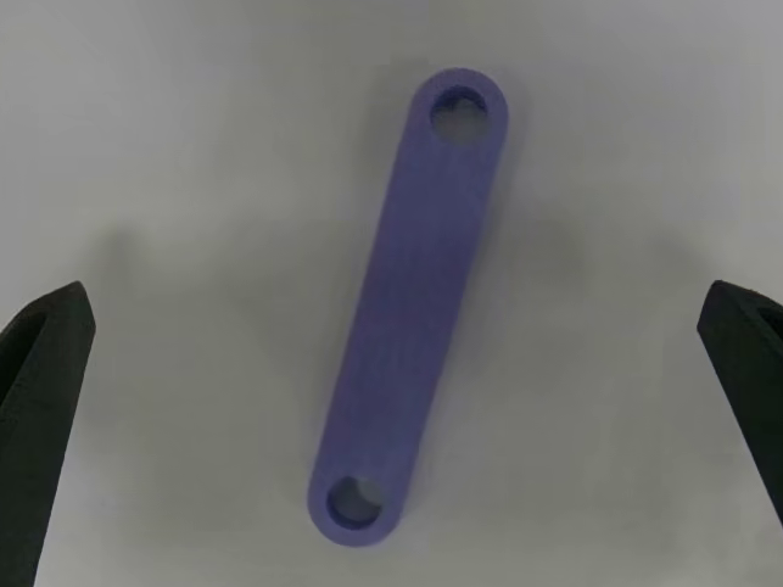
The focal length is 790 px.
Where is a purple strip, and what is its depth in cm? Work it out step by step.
Pixel: (440, 180)
Endpoints: (345, 544), (470, 71)
Apparent size = √((470 − 345)² + (544 − 71)²) = 489 px
Physical size ≈ 8.8 cm
Distance = focal length × physical size / apparent size = 790 × 8.8 / 489 = 14.2 cm
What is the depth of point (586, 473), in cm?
14.6
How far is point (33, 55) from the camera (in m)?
0.153
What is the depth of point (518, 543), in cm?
14.7
